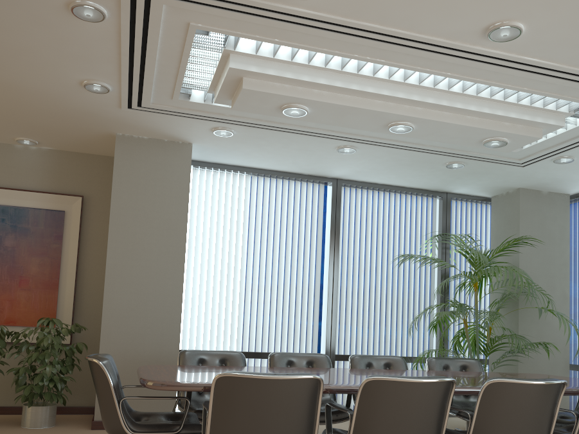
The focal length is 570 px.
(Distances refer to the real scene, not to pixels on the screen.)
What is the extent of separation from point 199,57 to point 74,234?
3257 mm

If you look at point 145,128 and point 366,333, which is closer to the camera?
point 145,128

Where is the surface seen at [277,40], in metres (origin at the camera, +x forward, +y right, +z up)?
(3.96, -0.08, 1.18)

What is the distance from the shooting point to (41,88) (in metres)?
4.99

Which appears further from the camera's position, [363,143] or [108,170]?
[108,170]

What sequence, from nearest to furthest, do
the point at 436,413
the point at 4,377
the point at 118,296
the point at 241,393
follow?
the point at 241,393, the point at 436,413, the point at 118,296, the point at 4,377

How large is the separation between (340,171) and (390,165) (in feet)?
2.17

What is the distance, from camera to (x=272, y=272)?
7053 millimetres

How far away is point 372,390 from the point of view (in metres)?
3.28

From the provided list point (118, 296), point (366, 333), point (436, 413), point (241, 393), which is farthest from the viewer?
point (366, 333)

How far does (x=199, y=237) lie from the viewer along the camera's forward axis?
22.6 feet

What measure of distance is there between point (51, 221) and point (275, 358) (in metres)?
3.14

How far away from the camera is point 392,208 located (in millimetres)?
7687

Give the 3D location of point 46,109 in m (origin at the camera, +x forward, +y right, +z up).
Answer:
(5.48, -2.28, 1.00)

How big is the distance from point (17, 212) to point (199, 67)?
3267mm

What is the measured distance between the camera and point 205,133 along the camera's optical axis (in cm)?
594

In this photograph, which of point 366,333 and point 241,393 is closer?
point 241,393

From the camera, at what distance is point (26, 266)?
641 cm

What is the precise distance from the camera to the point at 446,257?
7.67 meters

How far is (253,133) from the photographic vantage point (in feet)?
19.2

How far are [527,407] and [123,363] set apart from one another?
3888 millimetres

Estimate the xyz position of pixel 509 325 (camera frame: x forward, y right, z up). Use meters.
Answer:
(7.24, 2.86, -1.41)

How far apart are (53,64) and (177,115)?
1213 mm
